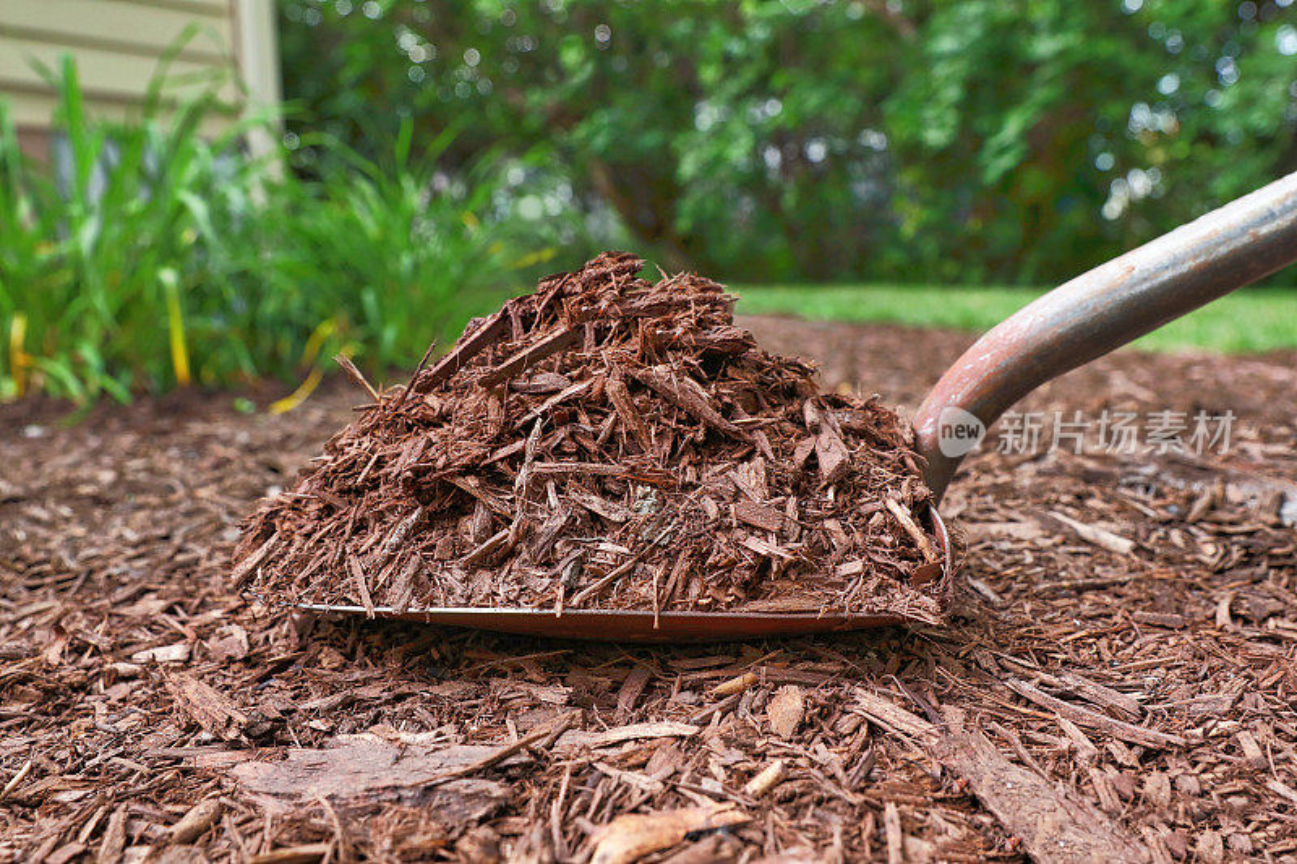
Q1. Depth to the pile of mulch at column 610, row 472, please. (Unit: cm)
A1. 51.4

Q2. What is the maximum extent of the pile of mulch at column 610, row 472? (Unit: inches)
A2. 12.6

